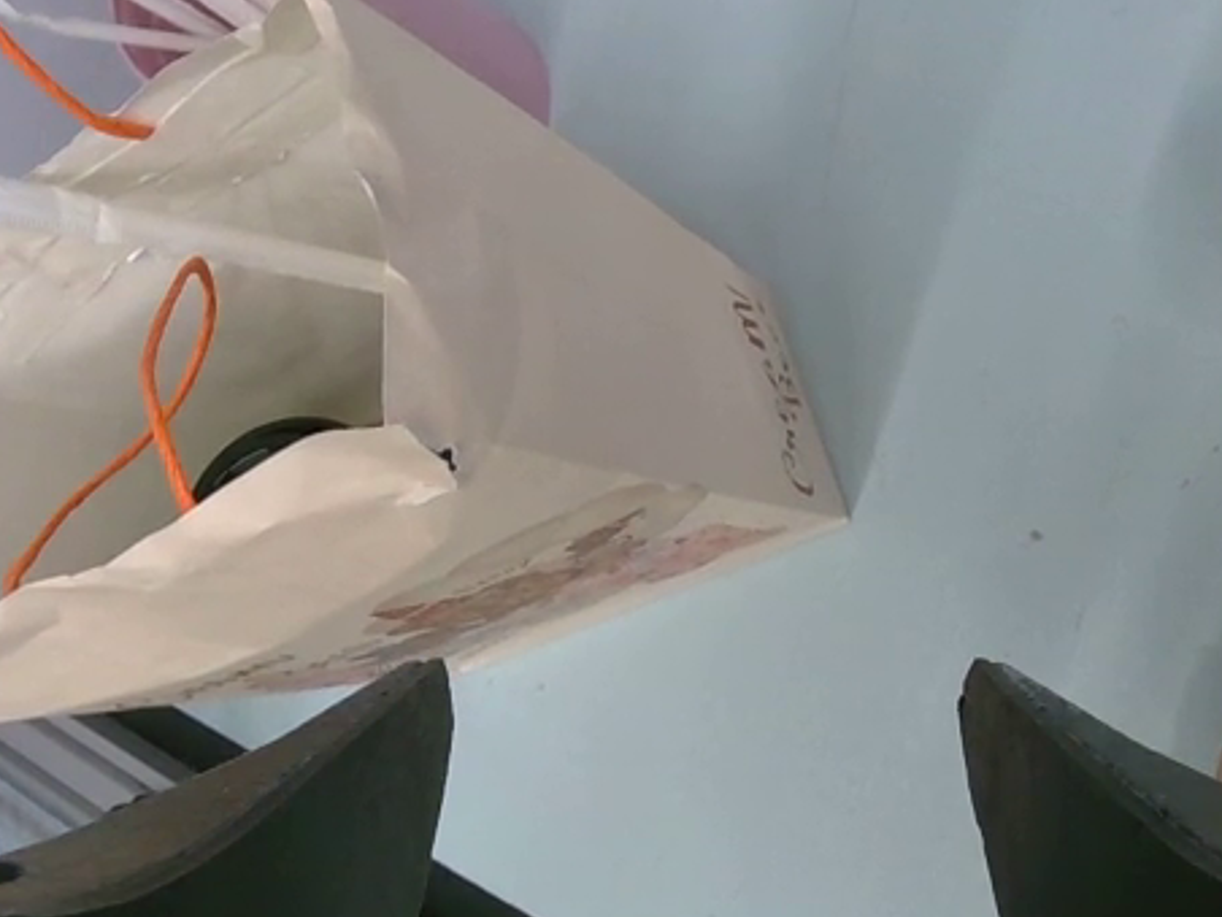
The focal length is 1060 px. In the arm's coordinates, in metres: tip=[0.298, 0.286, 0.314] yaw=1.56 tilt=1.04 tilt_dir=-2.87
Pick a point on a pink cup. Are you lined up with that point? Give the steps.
Pink cup: pixel (474, 44)
Going straight down, the gripper lands at: (1032, 665)
Offset right in the picture ~ -0.216 m
Offset up in the picture ~ 0.272 m
Picture right, in the arm's axes = (cos(yaw), sin(yaw)) = (cos(1.56), sin(1.56)) = (0.011, 1.000)
Picture up, in the arm's axes = (-sin(yaw), cos(yaw)) = (-1.000, 0.011)
Move = offset right * picture right + offset up * picture up = -0.216 * (0.011, 1.000) + 0.272 * (-1.000, 0.011) = (-0.274, -0.213) m
Goal = tip + move = (0.298, 0.286) + (-0.274, -0.213) = (0.024, 0.073) m
Length of the move = sqrt((-0.274)**2 + (-0.213)**2) = 0.347 m
Lined up (within 0.02 m)? 0.347 >= 0.02, so no
